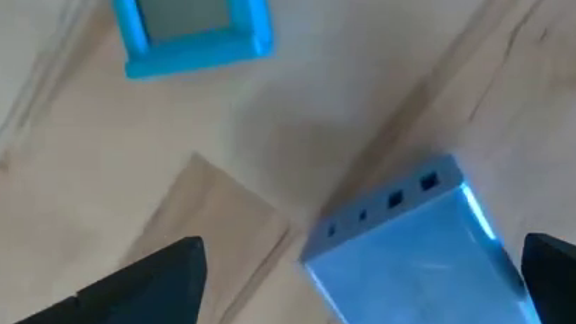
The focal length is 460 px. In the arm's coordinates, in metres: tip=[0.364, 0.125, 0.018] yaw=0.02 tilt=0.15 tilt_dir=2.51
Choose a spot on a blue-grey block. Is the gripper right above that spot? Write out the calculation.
Blue-grey block: at (426, 286)
Spot straight below the gripper: (375, 251)
Offset right in the picture ~ 0.012 m
Offset up in the picture ~ -0.008 m
Picture right, in the arm's axes = (cos(yaw), sin(yaw)) = (cos(0.02), sin(0.02)) = (1.000, 0.020)
Picture up, in the arm's axes = (-sin(yaw), cos(yaw)) = (-0.020, 1.000)
Move = offset right * picture right + offset up * picture up = 0.012 * (1.000, 0.020) + (-0.008) * (-0.020, 1.000) = (0.012, -0.008) m
New position = tip + move = (0.364, 0.125) + (0.012, -0.008) = (0.376, 0.117) m
Distance to move = sqrt(0.012**2 + (-0.008)**2) = 0.014 m
Lined up (within 0.02 m)? 0.014 < 0.02, so yes
